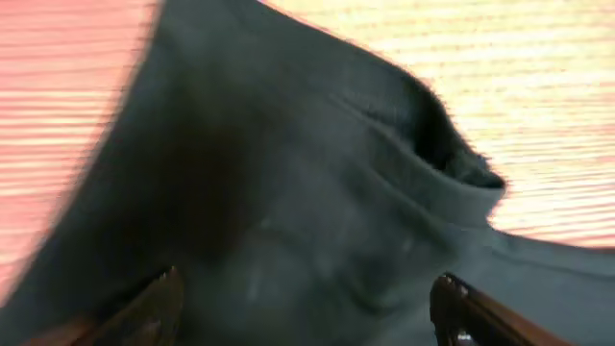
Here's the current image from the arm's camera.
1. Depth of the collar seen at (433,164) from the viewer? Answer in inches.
It's 5.5 inches away.
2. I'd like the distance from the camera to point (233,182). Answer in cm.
Looks like 12.8 centimetres.
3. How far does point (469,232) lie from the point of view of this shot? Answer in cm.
Estimated at 14.3 centimetres.
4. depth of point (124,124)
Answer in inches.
I'd say 4.8 inches.
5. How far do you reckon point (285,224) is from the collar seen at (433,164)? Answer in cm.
Roughly 7.1 centimetres in a straight line.
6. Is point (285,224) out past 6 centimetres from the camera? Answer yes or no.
Yes
